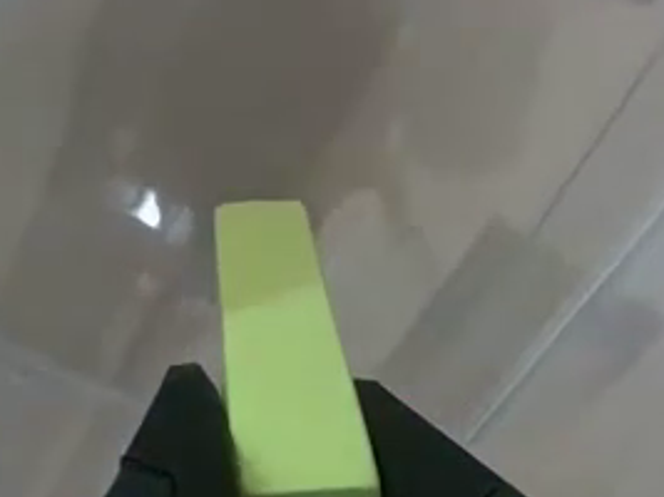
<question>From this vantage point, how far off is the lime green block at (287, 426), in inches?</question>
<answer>Roughly 3.2 in.</answer>
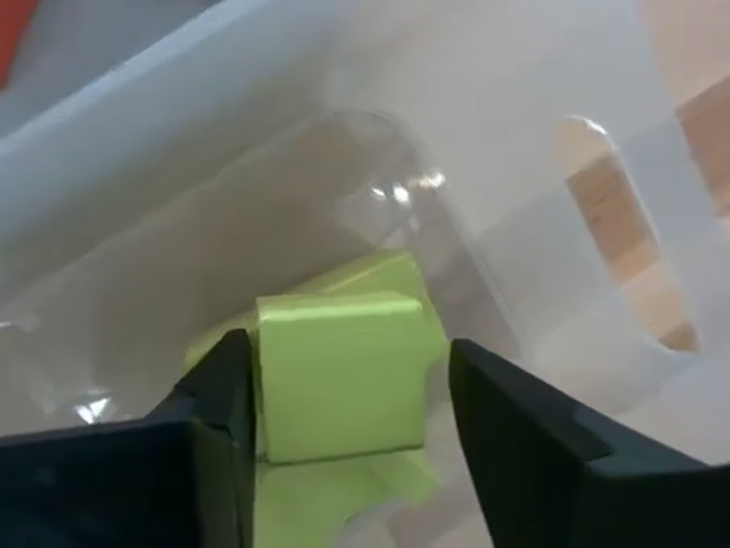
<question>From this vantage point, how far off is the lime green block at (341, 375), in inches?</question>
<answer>Roughly 3.6 in.</answer>
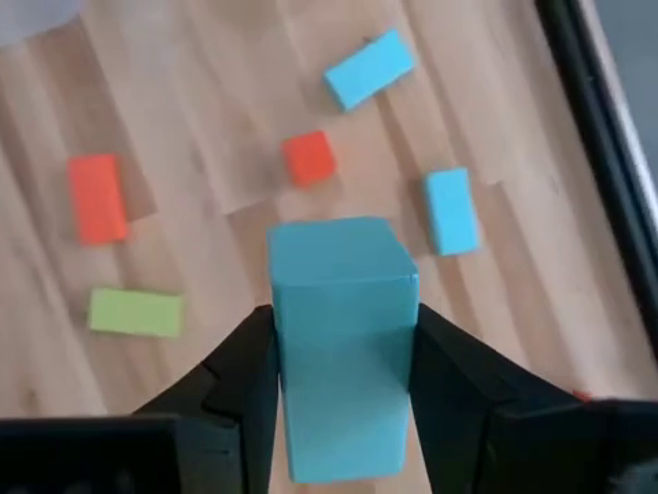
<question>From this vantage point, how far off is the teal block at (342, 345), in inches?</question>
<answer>Roughly 3.6 in.</answer>
